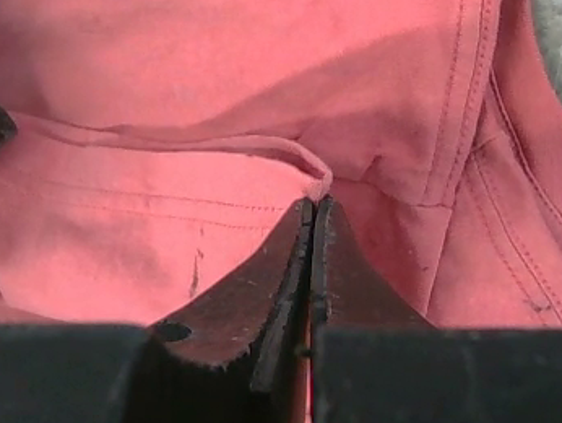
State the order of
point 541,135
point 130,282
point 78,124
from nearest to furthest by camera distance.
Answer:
point 541,135 → point 130,282 → point 78,124

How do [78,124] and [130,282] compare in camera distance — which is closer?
[130,282]

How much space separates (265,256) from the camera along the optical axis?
0.360 feet

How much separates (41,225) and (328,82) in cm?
11.3

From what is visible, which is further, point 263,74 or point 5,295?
point 5,295

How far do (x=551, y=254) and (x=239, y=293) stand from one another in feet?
0.437

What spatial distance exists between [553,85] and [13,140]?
189 millimetres

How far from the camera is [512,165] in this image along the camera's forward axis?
189mm

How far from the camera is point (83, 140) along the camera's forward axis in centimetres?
23.2

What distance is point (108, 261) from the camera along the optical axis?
219 millimetres

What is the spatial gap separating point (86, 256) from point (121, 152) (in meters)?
0.036

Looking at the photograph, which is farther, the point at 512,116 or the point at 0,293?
the point at 0,293

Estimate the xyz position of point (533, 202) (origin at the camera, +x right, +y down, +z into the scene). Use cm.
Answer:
(7.7, -0.3, 19.1)

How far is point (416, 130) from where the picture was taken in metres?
0.190

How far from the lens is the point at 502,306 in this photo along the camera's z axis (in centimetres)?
20.2

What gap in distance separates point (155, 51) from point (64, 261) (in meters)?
0.077

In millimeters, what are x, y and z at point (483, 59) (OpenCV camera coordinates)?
(58, -44, 177)

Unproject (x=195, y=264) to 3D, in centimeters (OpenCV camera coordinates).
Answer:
(-2.6, 1.6, 20.1)

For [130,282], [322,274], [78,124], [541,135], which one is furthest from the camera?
[78,124]

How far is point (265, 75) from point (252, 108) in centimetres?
1.2

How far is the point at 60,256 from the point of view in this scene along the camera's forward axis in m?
0.227

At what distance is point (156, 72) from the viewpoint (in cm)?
21.8

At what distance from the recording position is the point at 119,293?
0.711 feet
